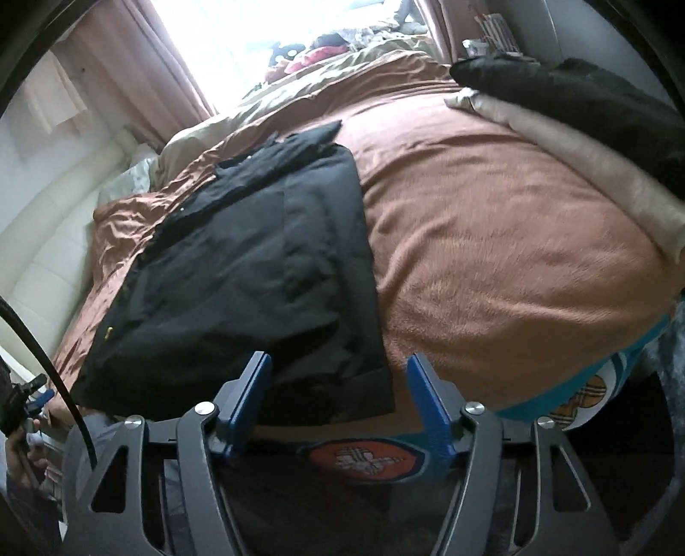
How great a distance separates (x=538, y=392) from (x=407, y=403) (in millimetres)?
83

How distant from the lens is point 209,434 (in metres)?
0.064

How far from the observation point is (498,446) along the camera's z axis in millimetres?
52

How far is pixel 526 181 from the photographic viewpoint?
0.556 feet

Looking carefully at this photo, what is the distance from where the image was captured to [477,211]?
0.174 m

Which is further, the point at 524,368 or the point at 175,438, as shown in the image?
the point at 524,368

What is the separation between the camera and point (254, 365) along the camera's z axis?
101mm

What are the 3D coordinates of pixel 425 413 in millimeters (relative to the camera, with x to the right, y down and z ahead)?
(32, 45, 86)

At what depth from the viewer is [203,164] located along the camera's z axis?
81.1 cm

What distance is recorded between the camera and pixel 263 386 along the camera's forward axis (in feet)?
0.329

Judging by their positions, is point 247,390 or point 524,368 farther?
point 524,368

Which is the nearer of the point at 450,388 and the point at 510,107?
the point at 450,388

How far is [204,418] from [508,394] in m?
0.153

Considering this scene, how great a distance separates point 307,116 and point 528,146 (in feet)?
2.346

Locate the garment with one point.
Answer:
(248, 273)

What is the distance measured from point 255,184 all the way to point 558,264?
0.392 metres

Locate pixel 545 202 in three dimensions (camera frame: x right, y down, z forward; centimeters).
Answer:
(15.7, -6.4, 15.0)

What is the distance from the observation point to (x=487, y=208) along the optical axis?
0.172 m
